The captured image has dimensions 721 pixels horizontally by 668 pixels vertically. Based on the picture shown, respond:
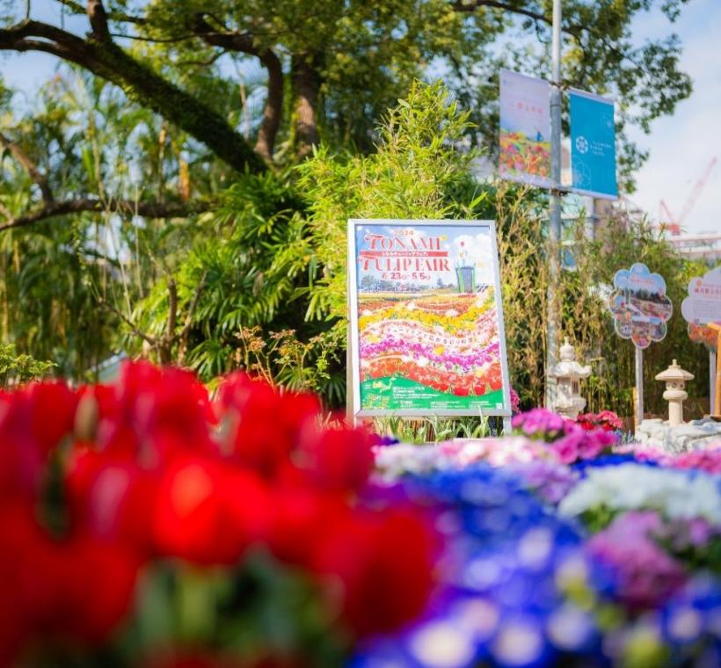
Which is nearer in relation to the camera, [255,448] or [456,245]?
[255,448]

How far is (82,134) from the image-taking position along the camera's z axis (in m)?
16.1

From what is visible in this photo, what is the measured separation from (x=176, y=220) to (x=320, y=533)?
1743 centimetres

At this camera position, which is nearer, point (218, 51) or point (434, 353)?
point (434, 353)

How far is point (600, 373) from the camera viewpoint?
9.73 m

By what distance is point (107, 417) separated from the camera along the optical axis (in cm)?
153

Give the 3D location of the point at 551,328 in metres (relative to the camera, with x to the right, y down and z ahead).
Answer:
(1.68, -0.05, 8.34)

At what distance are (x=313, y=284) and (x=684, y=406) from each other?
4763mm

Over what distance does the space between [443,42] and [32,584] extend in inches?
466

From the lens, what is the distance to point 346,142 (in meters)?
13.3

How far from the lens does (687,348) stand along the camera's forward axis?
11898mm

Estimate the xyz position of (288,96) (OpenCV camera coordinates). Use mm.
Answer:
(-1146, -3802, 15219)

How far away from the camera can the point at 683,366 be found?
38.7 ft

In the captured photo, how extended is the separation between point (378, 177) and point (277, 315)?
94.8 inches

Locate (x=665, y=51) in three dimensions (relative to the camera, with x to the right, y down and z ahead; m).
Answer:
(4.66, -4.33, 14.57)

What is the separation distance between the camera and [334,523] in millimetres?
897

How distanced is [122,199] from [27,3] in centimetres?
338

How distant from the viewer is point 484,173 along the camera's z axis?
16047mm

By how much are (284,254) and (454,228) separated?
188 inches

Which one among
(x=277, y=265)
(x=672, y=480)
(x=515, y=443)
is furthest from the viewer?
(x=277, y=265)

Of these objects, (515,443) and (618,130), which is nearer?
(515,443)

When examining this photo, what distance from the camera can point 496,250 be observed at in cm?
545

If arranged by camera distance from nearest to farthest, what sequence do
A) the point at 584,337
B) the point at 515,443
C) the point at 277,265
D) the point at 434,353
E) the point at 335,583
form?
the point at 335,583, the point at 515,443, the point at 434,353, the point at 584,337, the point at 277,265
